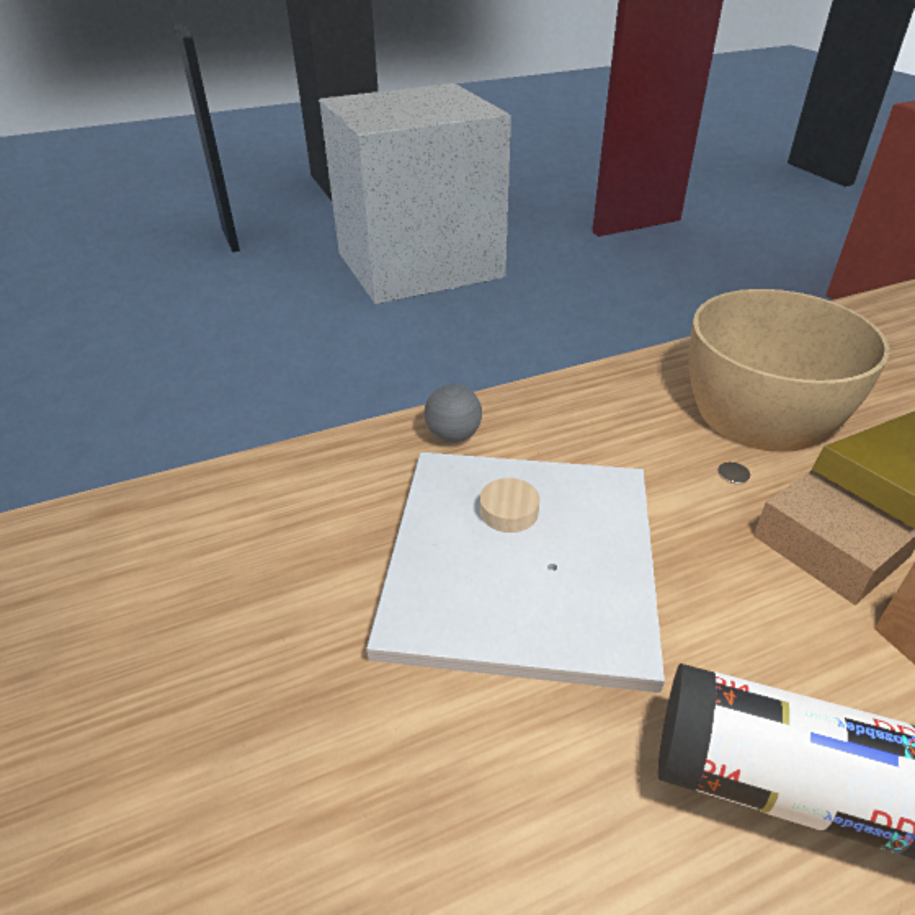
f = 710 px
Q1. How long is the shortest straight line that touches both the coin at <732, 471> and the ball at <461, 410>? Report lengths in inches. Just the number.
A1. 6.7

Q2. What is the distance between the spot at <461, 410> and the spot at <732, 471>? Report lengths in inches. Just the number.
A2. 7.7

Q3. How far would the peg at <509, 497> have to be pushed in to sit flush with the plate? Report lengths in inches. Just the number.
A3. 0.5

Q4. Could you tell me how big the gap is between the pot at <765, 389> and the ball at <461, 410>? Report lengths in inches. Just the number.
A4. 6.2

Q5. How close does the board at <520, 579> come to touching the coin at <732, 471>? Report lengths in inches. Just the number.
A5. 2.2

